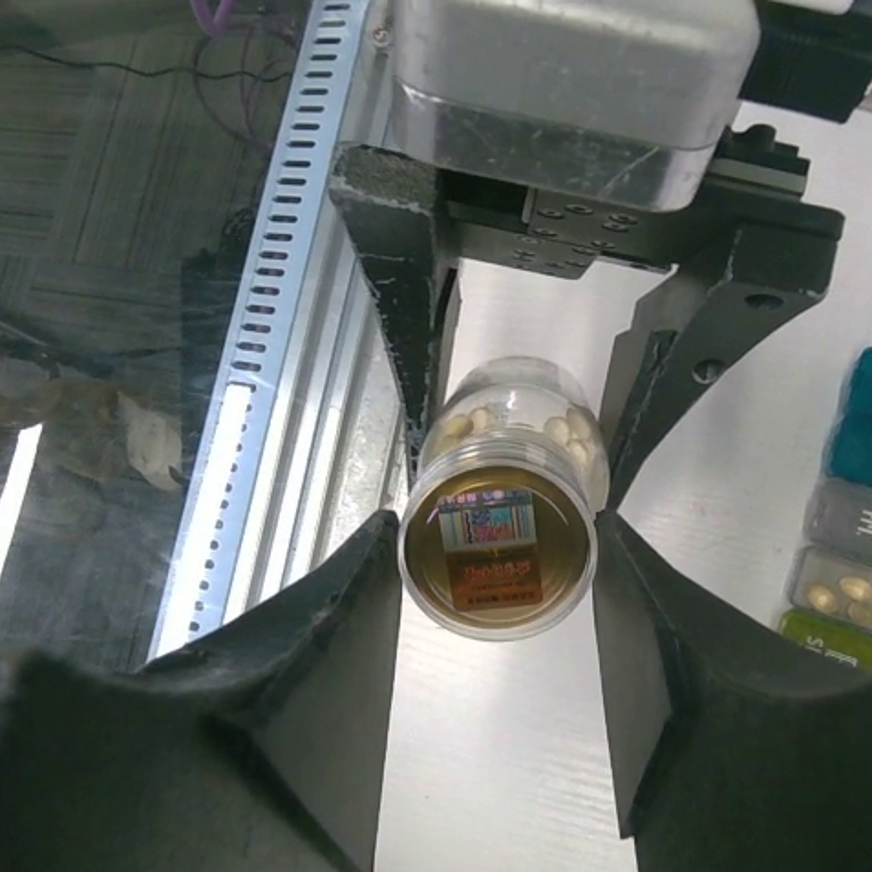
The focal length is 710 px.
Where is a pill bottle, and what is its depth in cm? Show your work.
Position in the image: (498, 540)
Edges: (417, 479), (592, 516)
Size in pixels = sqrt((592 - 417)**2 + (516 - 479)**2) = 179 px
Actual size ~ 3.5 cm
Distance from the camera = focal length * actual size / size in pixels = 710 * 3.5 / 179 = 13.9 cm
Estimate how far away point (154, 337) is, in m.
0.400
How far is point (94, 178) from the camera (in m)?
0.427
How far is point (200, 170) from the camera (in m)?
0.413
